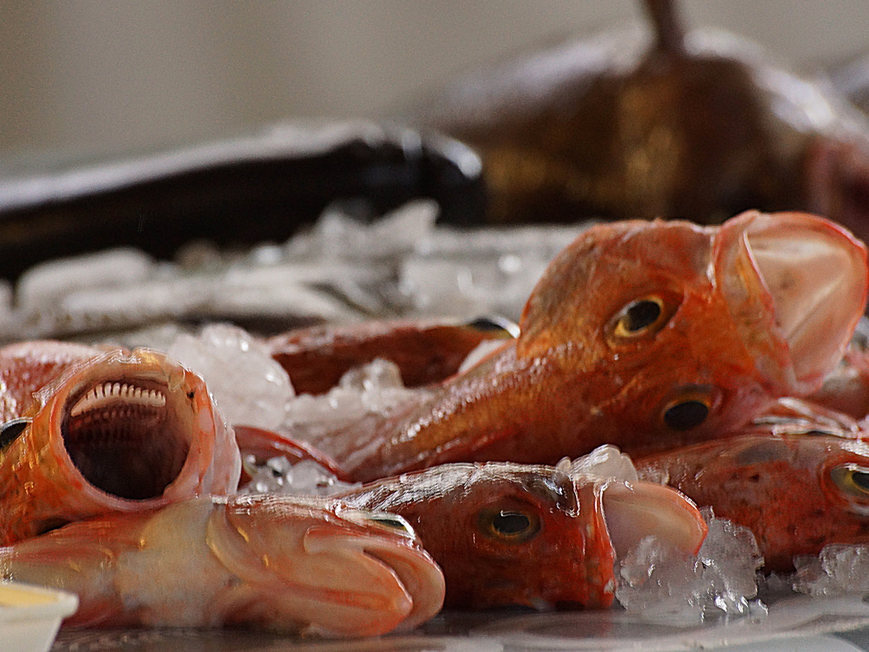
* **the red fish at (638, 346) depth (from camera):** 557 millimeters
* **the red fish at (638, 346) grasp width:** 69 millimeters
